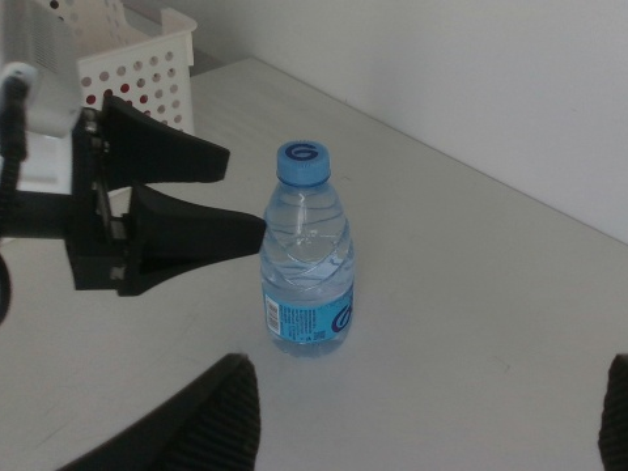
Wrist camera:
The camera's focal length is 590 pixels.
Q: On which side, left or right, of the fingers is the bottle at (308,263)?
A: left
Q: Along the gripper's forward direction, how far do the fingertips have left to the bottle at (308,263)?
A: approximately 238 mm
